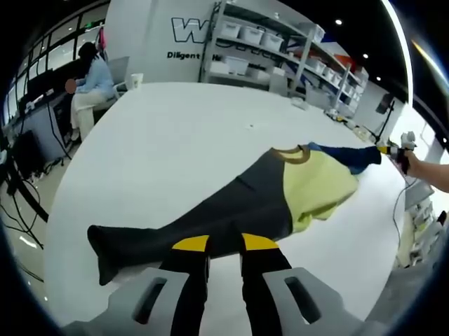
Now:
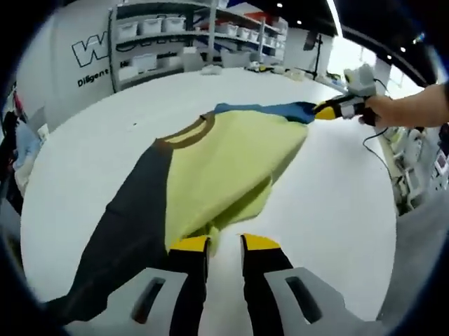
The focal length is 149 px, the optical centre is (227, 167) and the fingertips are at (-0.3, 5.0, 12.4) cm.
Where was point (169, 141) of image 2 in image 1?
[281, 154]
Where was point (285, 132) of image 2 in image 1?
[347, 182]
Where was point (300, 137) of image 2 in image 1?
[353, 189]
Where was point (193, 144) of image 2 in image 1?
[296, 164]
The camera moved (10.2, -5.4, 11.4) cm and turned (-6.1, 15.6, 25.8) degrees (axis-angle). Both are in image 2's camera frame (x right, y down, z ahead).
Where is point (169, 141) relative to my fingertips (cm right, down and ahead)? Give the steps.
Same point in image 1: (281, 154)
Lens distortion: too large to triangulate
Depth by eye ≈ 23.9 cm
Right of the camera ≈ -9.9 cm
Down from the camera ≈ -4.4 cm
Offset = (right, down, depth) - fingertips = (-9.9, -4.4, 23.9) - (-0.3, 5.0, 12.4) = (-9.6, -9.4, 11.5) cm
Between the fingers? no
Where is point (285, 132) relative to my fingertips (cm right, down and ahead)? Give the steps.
Same point in image 1: (347, 182)
Lens distortion: too large to triangulate
Depth by eye ≈ 25.5 cm
Right of the camera ≈ 10.7 cm
Down from the camera ≈ -6.4 cm
Offset = (right, down, depth) - fingertips = (10.7, -6.4, 25.5) - (-0.3, 5.0, 12.4) = (11.0, -11.4, 13.1) cm
Between the fingers? no
